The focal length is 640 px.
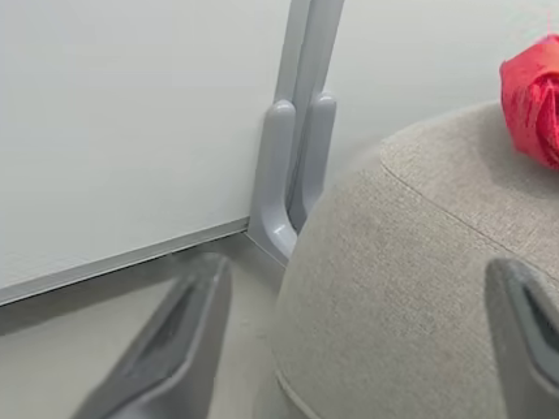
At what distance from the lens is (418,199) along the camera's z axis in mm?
435

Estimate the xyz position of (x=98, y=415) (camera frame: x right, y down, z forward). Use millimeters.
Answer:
(-21, 24, 74)

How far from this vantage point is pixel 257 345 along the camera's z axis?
73.8 cm

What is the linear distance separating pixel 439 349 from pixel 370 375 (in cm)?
7.0

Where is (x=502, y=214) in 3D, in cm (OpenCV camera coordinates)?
(14.7, 0.3, 40.7)

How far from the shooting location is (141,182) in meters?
0.686

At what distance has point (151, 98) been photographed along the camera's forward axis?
0.641m

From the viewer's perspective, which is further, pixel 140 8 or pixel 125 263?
pixel 125 263

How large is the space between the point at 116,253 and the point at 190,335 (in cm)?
65.1

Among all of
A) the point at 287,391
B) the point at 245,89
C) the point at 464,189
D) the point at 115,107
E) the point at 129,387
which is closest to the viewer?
the point at 129,387

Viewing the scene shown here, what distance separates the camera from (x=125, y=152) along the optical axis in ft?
2.144

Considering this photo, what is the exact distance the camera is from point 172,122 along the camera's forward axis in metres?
0.673

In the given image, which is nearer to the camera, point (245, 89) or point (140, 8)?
point (140, 8)

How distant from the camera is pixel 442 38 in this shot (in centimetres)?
88.8

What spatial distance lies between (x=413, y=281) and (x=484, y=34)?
654 millimetres

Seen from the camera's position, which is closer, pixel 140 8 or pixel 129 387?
pixel 129 387

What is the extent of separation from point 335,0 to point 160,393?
70.7 centimetres

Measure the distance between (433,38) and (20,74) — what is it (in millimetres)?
553

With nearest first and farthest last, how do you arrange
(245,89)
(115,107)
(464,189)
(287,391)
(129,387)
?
(129,387) < (464,189) < (287,391) < (115,107) < (245,89)

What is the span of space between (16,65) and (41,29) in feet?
0.118

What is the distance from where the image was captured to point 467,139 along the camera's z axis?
476 mm

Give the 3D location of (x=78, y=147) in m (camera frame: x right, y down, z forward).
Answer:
(-0.185, -0.058, 0.616)

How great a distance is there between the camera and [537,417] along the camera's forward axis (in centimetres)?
7.8
